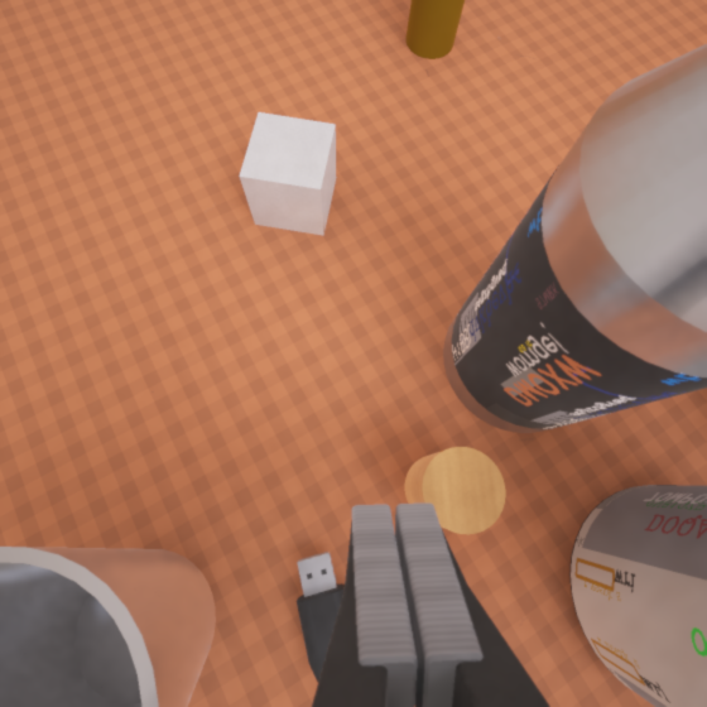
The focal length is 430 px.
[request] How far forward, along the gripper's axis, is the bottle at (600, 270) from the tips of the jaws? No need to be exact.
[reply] 6 mm
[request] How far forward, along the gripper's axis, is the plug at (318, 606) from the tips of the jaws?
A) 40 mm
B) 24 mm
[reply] A) 40 mm
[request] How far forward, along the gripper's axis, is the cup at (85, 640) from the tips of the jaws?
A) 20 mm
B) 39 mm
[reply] B) 39 mm
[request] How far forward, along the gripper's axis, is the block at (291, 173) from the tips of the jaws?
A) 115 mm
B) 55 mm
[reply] A) 115 mm
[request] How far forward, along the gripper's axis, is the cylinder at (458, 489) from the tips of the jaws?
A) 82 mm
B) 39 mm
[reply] B) 39 mm
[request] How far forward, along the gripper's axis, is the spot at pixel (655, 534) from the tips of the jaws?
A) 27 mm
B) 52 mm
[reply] A) 27 mm
